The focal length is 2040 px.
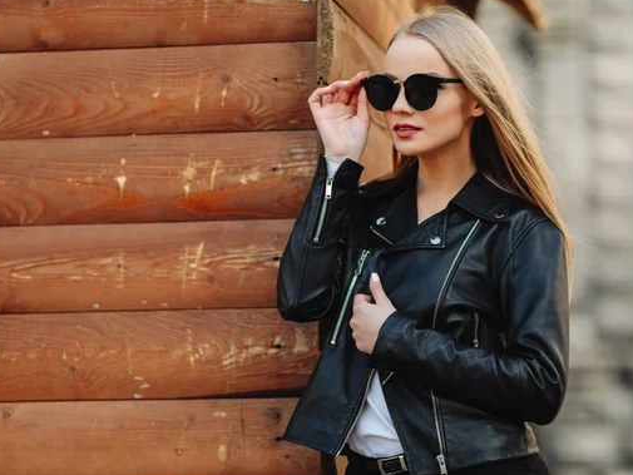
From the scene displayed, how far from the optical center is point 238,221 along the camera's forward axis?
21.1 feet

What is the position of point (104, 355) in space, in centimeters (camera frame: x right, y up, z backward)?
(-67, -37, -640)

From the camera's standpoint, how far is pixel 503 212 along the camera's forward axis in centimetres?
494

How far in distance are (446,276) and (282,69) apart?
68.6 inches

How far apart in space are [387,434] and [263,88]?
1859 millimetres

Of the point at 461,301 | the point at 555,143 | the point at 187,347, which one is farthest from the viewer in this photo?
the point at 555,143

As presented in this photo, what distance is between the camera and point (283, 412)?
625 cm

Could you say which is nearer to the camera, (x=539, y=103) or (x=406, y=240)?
(x=406, y=240)

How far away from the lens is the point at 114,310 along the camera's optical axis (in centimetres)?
646

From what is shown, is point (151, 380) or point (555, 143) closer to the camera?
point (151, 380)

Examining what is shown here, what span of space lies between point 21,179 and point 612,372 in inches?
278

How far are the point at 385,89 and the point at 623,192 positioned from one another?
8.07m

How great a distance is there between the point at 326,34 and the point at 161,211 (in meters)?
0.78

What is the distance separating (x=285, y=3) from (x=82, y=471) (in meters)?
1.61

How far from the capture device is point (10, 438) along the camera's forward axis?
6.43 metres

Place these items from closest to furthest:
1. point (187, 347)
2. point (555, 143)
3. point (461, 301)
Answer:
point (461, 301) < point (187, 347) < point (555, 143)

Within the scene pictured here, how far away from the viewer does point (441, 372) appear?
15.2 ft

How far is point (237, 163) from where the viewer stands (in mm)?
6420

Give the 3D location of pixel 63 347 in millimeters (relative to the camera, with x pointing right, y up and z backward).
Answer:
(-799, -348, -6424)

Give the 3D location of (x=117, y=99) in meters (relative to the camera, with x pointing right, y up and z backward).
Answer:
(-0.64, 0.44, -6.56)

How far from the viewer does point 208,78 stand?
21.3 ft

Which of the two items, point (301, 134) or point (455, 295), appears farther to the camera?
point (301, 134)

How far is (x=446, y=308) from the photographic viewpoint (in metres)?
4.81
